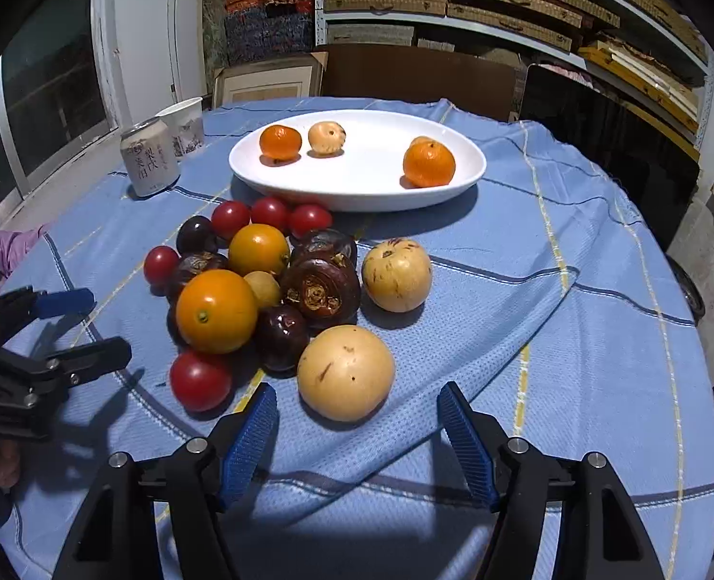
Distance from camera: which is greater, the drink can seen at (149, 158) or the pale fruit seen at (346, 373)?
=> drink can
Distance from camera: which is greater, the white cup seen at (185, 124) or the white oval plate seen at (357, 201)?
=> white cup
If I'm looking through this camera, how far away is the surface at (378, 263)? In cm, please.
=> 14.6
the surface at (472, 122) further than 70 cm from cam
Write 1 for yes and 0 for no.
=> 0
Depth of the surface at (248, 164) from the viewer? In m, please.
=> 0.268
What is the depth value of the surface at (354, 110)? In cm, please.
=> 35.3
